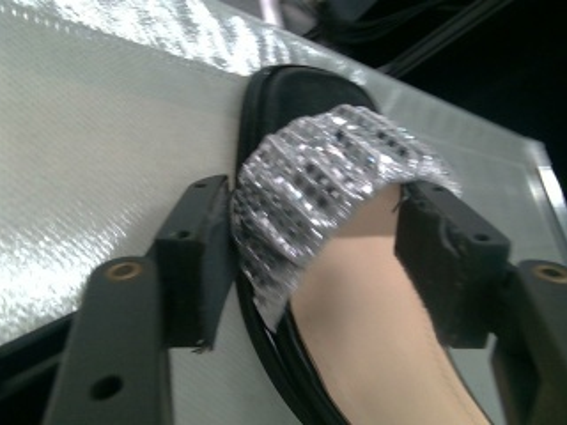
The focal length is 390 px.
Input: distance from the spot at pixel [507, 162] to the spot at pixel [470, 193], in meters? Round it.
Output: Roughly 0.08 m.
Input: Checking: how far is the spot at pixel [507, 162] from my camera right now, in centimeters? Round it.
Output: Roughly 29 cm from the viewpoint.
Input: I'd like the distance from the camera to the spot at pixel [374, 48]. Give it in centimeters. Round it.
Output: 140 cm or so.
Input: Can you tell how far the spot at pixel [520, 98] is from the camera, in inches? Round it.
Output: Approximately 43 in.
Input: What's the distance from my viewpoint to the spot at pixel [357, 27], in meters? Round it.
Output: Roughly 1.42 m.
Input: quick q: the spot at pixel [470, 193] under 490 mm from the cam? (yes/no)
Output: Yes
